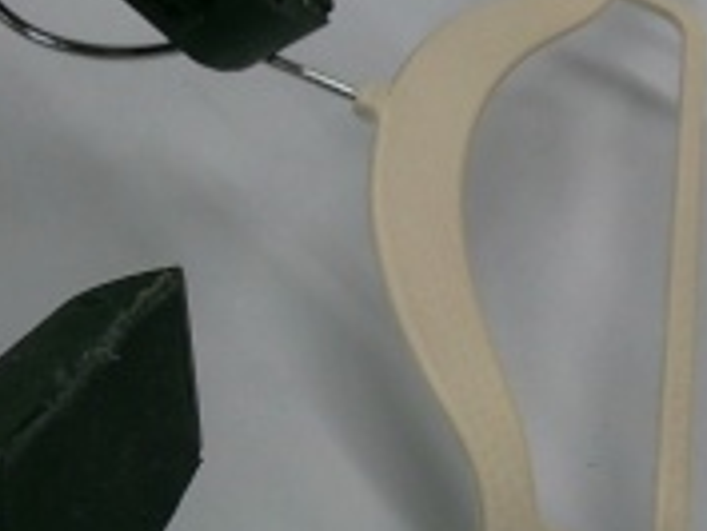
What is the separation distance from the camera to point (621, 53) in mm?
242

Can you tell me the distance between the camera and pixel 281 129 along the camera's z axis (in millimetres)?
232

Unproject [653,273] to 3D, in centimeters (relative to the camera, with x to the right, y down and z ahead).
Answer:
(6.9, 0.2, 19.3)

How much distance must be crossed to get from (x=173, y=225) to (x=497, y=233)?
0.251 ft

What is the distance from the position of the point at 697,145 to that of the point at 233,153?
11.9 cm

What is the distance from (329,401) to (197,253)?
0.169ft

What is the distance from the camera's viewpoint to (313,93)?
23.9 cm

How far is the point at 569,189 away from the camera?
0.210m

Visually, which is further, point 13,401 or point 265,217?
point 265,217

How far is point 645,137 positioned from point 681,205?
2.4 cm

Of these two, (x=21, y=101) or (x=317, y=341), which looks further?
(x=21, y=101)

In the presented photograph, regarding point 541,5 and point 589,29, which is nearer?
point 541,5

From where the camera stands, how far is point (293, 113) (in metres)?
0.235

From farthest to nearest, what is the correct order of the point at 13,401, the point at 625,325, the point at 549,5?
the point at 549,5
the point at 625,325
the point at 13,401

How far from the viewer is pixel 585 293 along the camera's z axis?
191 millimetres

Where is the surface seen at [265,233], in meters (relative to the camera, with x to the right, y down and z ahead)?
(-0.020, -0.008, 0.210)

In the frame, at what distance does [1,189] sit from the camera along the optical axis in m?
0.225

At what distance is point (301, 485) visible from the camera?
0.170 meters

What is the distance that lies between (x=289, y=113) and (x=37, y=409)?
0.173 metres

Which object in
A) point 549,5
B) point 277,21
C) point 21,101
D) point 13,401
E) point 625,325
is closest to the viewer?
point 13,401

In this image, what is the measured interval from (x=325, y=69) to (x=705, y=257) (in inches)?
4.55

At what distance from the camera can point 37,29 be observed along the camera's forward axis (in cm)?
26.1

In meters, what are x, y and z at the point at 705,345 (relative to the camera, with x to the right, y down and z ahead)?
(0.076, 0.017, 0.180)
